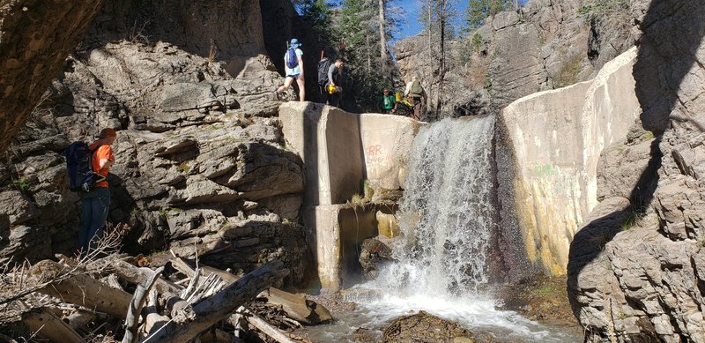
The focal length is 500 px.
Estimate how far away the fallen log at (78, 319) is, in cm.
419.9
